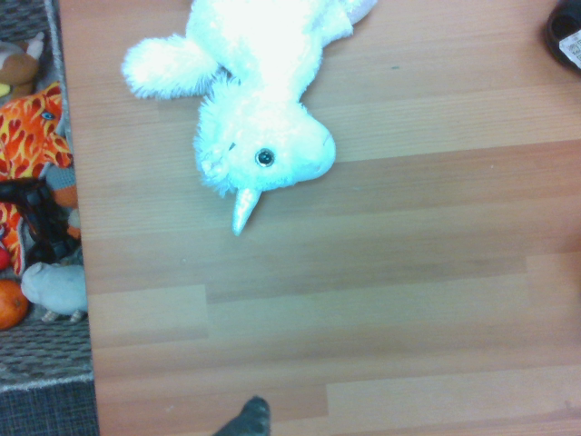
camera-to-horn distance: 0.411 m
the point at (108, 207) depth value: 0.433 m
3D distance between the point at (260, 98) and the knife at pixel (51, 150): no knife visible
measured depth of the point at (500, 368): 0.427 m
